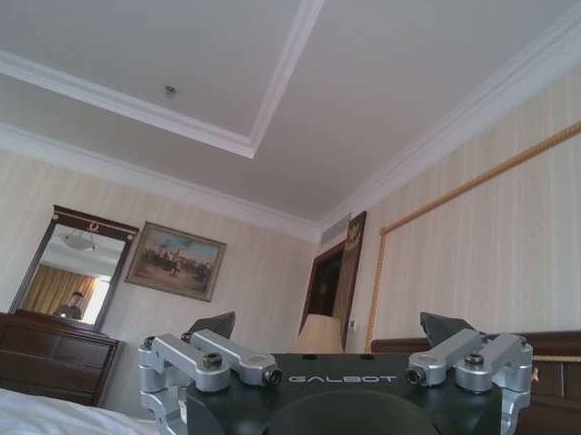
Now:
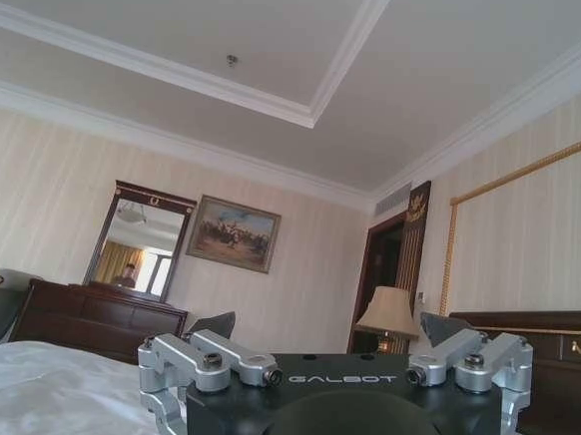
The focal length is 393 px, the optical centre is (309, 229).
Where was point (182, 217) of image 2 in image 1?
[122, 243]
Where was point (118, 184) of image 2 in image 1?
[56, 209]
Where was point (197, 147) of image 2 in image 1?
[142, 174]
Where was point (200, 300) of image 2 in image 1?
[136, 329]
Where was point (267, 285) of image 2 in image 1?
[208, 314]
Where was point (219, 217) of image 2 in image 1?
[161, 244]
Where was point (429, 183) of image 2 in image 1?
[365, 213]
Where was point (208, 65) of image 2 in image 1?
[147, 94]
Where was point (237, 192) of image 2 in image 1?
[181, 219]
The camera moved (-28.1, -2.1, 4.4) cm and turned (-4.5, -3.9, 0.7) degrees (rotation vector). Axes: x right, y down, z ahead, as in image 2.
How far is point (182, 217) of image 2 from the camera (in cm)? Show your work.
Match in image 1: (122, 243)
Lens distortion: small
Corrected for the turn = (122, 243) rotated by (4.5, 3.9, -0.7) degrees = (154, 214)
Shift in x = 154 − 182 = -28 px
Pixels from centre = 154 − 309 = -155 px
Depth = (focal length × move right − pixels from centre × move ahead) / shift = (393 × (-28.1) − (-155) × 4.4) / (-28) = (-11043.3 − (-682)) / (-28) = -10361.3 / (-28) = 370.0 cm
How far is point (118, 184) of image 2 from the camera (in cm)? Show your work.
Match in image 1: (56, 209)
Lens distortion: small
Corrected for the turn = (56, 209) rotated by (4.5, 3.9, -0.7) degrees = (90, 182)
Shift in x = 90 − 118 = -28 px
Pixels from centre = 90 − 309 = -219 px
Depth = (focal length × move right − pixels from centre × move ahead) / shift = (393 × (-28.1) − (-219) × 4.4) / (-28) = (-11043.3 − (-963.6)) / (-28) = -10079.7 / (-28) = 360.0 cm
